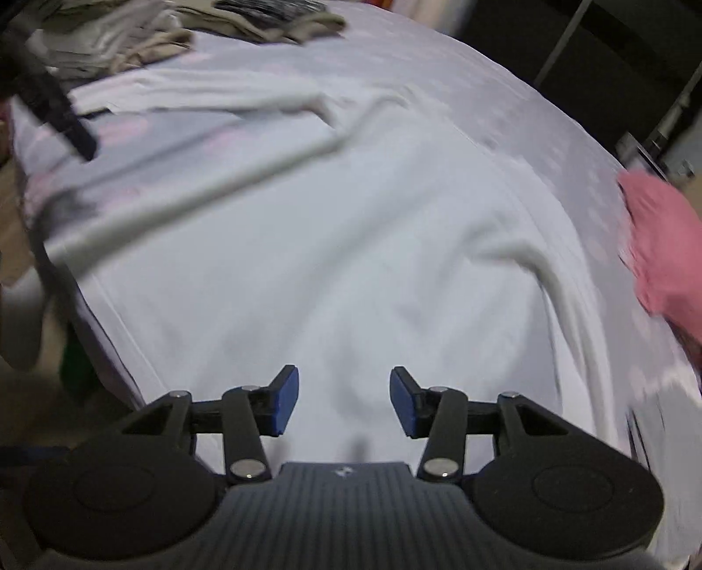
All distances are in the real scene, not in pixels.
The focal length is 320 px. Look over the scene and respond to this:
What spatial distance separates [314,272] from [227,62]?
522mm

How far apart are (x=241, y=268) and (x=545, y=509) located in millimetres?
284

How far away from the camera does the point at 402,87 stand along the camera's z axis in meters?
0.599

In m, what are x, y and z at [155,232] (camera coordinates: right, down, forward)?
(-0.186, -0.063, 0.282)

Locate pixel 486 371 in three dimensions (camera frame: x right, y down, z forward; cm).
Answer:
(13.8, 7.4, 29.7)

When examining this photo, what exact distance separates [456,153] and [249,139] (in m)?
0.333

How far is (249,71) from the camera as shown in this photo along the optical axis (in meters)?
0.490

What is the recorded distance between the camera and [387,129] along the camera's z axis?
0.483 meters

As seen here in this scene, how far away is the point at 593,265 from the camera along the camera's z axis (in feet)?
1.557

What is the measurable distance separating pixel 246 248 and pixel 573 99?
2632 millimetres

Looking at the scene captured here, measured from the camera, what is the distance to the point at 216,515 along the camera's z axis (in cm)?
4.3

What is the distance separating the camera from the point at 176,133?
35.9 cm

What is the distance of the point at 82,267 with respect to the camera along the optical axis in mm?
238

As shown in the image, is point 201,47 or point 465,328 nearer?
point 465,328

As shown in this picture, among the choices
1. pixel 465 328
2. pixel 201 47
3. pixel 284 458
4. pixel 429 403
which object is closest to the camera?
pixel 429 403

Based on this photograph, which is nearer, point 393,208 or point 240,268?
point 240,268

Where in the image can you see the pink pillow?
(662, 245)

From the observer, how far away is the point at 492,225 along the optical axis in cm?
42.0
